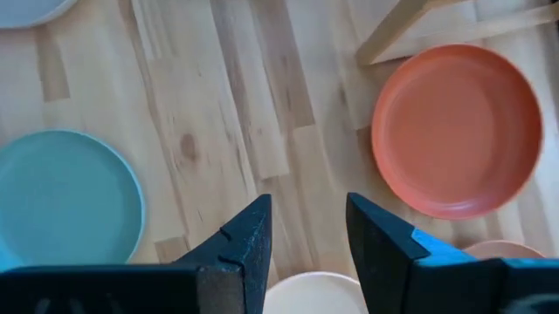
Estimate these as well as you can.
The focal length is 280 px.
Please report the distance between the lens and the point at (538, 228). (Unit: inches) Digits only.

13.9

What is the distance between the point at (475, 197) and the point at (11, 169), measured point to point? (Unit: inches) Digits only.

21.4

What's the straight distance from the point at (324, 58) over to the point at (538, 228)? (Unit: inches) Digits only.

13.5

